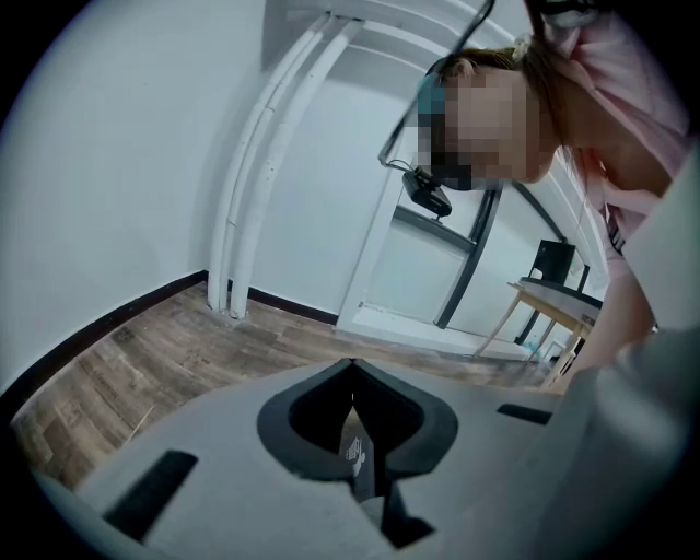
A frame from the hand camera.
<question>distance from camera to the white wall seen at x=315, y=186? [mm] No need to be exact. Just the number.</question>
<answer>828</answer>
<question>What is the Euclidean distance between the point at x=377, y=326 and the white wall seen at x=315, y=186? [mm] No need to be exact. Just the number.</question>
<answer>974</answer>
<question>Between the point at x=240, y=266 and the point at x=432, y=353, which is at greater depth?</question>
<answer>point at x=432, y=353</answer>
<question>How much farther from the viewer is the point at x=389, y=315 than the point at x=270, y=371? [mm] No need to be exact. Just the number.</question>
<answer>774</answer>
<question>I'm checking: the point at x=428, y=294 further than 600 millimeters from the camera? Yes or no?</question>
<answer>yes</answer>
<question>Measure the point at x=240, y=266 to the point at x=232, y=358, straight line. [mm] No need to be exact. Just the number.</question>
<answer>423</answer>
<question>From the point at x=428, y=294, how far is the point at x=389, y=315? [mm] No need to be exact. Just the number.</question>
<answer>406</answer>
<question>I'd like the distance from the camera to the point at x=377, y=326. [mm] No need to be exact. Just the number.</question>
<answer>1130</answer>
